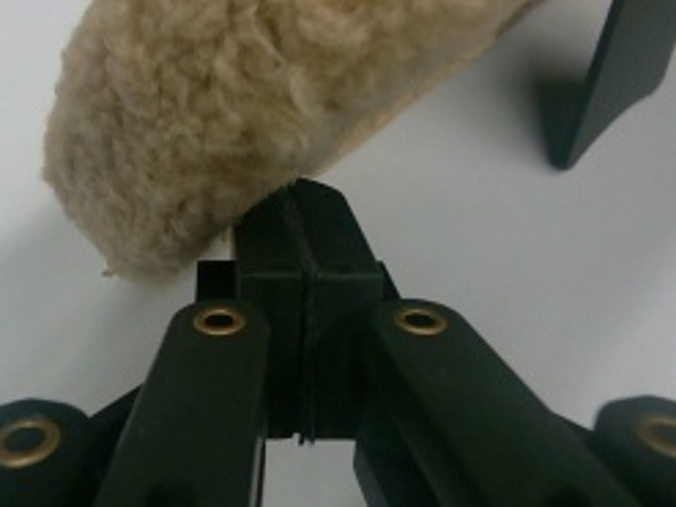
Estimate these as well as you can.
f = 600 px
In this picture, how far from the camera is the spot at pixel 370,291 in m? Leave out the unit.
0.087

Depth of the spot at pixel 507,160 from the viewer in m? Leave out the unit.
0.191

Give me the depth of the spot at pixel 603,311. Give it in m. Leave out the unit.
0.177

Distance of the spot at pixel 247,36 from camera < 0.1 metres? Reply YES or NO.
YES

Please determine how far apart the spot at pixel 567,184 and the spot at pixel 370,291 are. Give it in m. Leave out the unit.
0.125

From this vantage point, how far off is the spot at pixel 387,343 in m? Leave out the unit.
0.076

Given 0.2 metres, is the spot at pixel 255,149 nearer the camera than that? Reply YES or NO.
YES

